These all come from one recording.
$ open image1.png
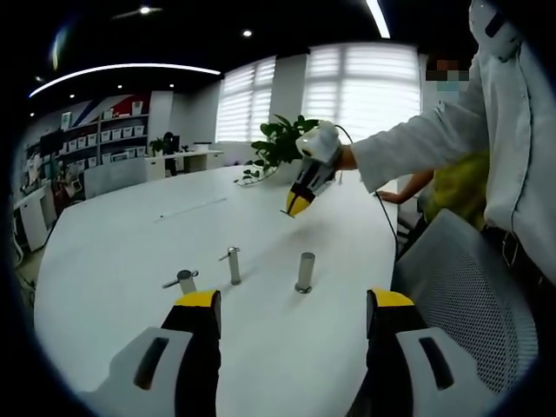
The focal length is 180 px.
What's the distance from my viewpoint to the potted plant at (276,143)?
It's about 0.865 m away.
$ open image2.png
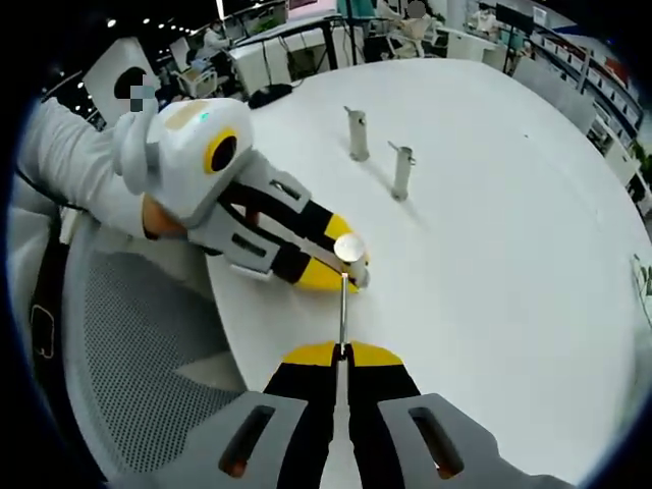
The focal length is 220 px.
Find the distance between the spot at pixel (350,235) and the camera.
That's 0.135 m.
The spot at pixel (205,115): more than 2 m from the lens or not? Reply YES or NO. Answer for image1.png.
YES
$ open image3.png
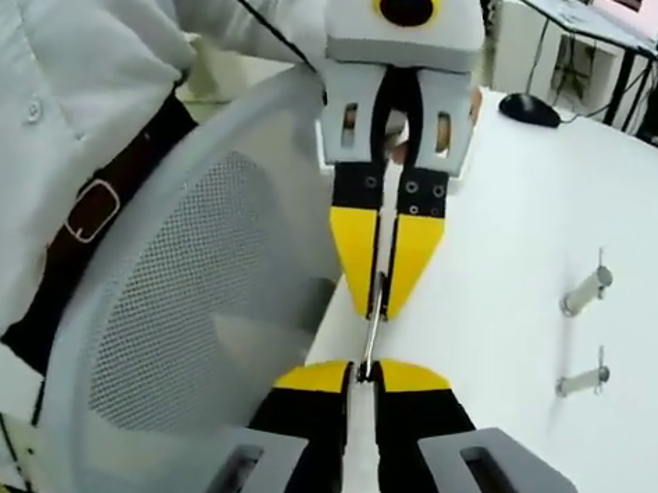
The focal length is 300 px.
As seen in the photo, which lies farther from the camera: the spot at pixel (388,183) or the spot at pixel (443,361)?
I think the spot at pixel (388,183).
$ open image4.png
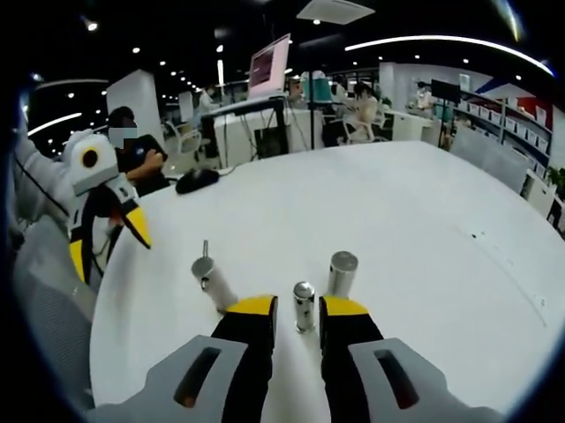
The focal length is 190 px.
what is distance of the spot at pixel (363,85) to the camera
About 1.648 m.
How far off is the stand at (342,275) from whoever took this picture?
The depth is 0.117 m.
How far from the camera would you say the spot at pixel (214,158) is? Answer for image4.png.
That's 2.898 m.
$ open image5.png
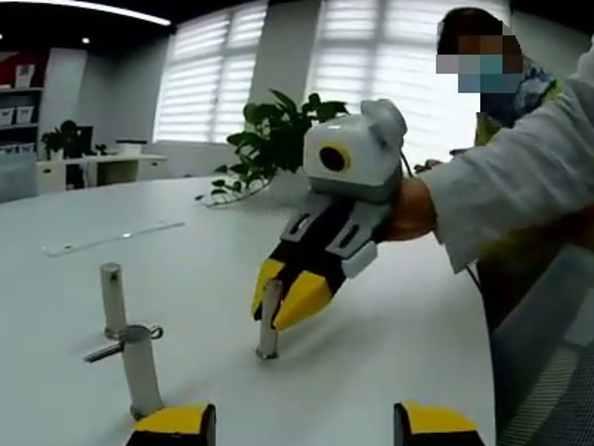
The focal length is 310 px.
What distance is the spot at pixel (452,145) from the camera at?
The camera is 2.123 m from the spot at pixel (452,145).
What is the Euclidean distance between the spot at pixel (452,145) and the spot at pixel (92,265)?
It's about 2.385 m.
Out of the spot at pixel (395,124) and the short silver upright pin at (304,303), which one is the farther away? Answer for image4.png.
The spot at pixel (395,124), it's more distant.
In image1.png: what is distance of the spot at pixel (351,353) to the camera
0.161 m, roughly.
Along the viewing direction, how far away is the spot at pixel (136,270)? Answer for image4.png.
Roughly 0.189 m from the viewpoint.
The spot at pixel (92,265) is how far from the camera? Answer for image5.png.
Roughly 0.354 m from the viewpoint.
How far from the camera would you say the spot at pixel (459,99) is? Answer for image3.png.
Depth: 0.122 m.
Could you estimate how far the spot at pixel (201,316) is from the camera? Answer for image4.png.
0.147 m.
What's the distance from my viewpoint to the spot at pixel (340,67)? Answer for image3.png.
Depth: 0.134 m.
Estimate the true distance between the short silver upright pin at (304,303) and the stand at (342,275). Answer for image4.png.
Estimated: 0.033 m.
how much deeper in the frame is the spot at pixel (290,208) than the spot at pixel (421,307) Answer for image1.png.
Depth difference is 0.188 m.
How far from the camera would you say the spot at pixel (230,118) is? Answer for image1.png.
3.501 m or so.
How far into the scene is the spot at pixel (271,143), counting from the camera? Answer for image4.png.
Estimated at 2.274 m.
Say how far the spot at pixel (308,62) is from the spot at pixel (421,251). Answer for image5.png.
2.515 m
